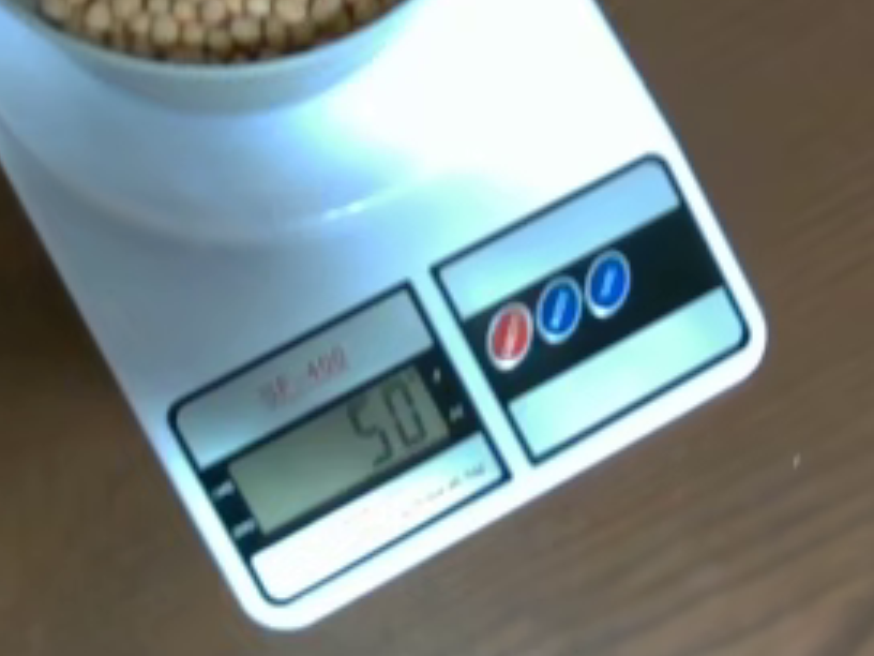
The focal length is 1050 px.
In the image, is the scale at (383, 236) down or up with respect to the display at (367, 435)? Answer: Up.
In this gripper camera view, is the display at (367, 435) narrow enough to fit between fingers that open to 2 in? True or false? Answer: True.
